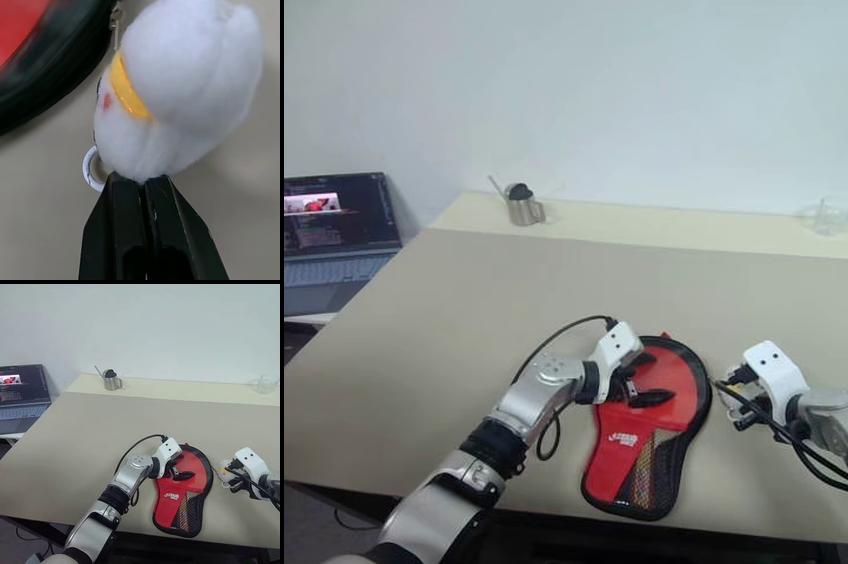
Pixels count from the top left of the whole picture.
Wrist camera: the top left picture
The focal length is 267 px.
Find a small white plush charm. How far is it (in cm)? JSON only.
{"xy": [182, 88], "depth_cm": 6.2}
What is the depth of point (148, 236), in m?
0.068
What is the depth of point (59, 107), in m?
0.128
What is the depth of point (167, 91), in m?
0.064
